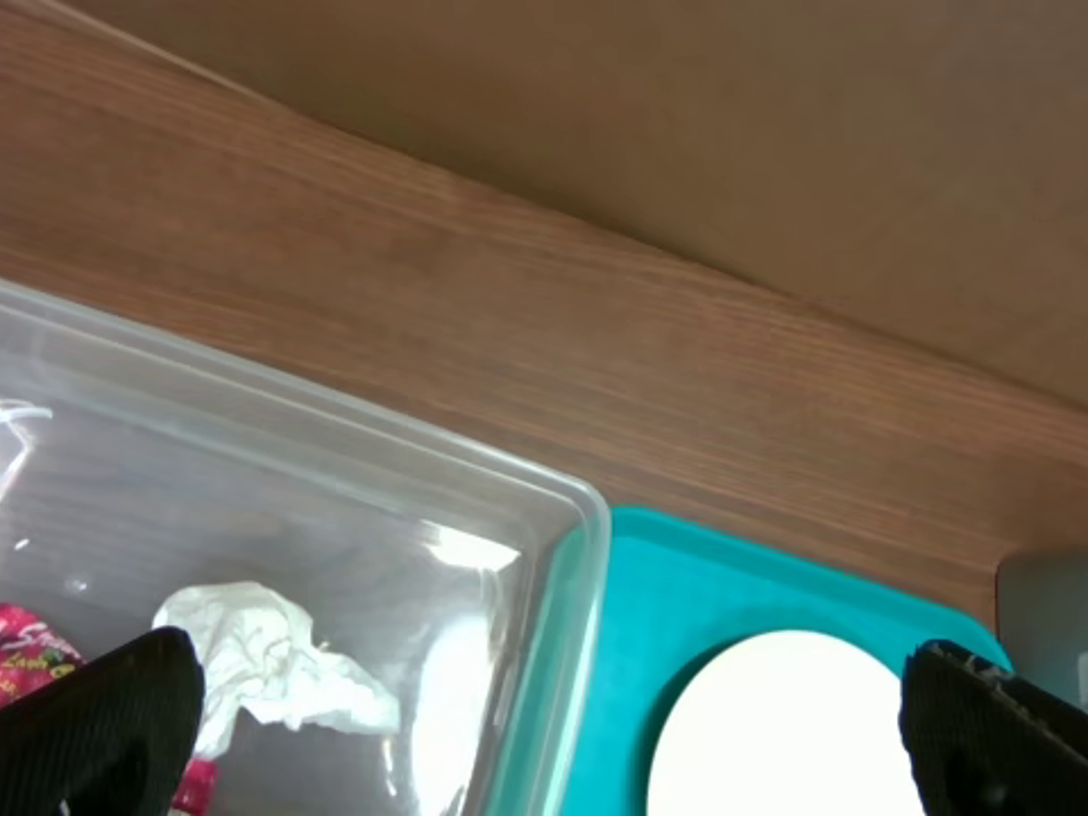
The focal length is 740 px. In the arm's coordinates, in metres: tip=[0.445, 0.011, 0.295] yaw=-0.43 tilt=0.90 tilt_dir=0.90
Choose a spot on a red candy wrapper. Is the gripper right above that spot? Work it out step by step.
Red candy wrapper: at (12, 656)
Where the gripper would land: (379, 710)
Offset right in the picture ≈ -0.152 m
Offset up in the picture ≈ 0.018 m
Picture right, in the arm's axes = (cos(yaw), sin(yaw)) = (cos(-0.43), sin(-0.43)) = (0.909, -0.417)
Picture up, in the arm's axes = (-sin(yaw), cos(yaw)) = (0.417, 0.909)
Move = offset right × picture right + offset up × picture up = -0.152 × (0.909, -0.417) + 0.018 × (0.417, 0.909) = (-0.131, 0.080) m
New position = tip + move = (0.445, 0.011) + (-0.131, 0.080) = (0.314, 0.091) m
Distance to move = √((-0.131)² + 0.080²) = 0.153 m
Lined up (within 0.02 m)? 0.153 ≥ 0.02, so no
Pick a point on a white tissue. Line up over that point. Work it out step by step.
White tissue: at (273, 676)
Where the gripper would land: (379, 710)
Offset right in the picture ≈ -0.047 m
Offset up in the picture ≈ 0.012 m
Picture right, in the arm's axes = (cos(yaw), sin(yaw)) = (cos(-0.43), sin(-0.43)) = (0.909, -0.417)
Picture up, in the arm's axes = (-sin(yaw), cos(yaw)) = (0.417, 0.909)
Move = offset right × picture right + offset up × picture up = -0.047 × (0.909, -0.417) + 0.012 × (0.417, 0.909) = (-0.038, 0.031) m
New position = tip + move = (0.445, 0.011) + (-0.038, 0.031) = (0.407, 0.042) m
Distance to move = √((-0.038)² + 0.031²) = 0.049 m
Lined up to begin with (within 0.02 m)? 0.049 ≥ 0.02, so no
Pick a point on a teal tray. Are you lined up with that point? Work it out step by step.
Teal tray: at (706, 590)
Where the gripper would land: (379, 710)
Offset right in the picture ≈ 0.182 m
Offset up in the picture ≈ 0.069 m
Picture right, in the arm's axes = (cos(yaw), sin(yaw)) = (cos(-0.43), sin(-0.43)) = (0.909, -0.417)
Picture up, in the arm's axes = (-sin(yaw), cos(yaw)) = (0.417, 0.909)
Move = offset right × picture right + offset up × picture up = 0.182 × (0.909, -0.417) + 0.069 × (0.417, 0.909) = (0.194, -0.013) m
New position = tip + move = (0.445, 0.011) + (0.194, -0.013) = (0.639, -0.002) m
Distance to move = √(0.194² + (-0.013)²) = 0.194 m
Lined up (within 0.02 m)? 0.194 ≥ 0.02, so no
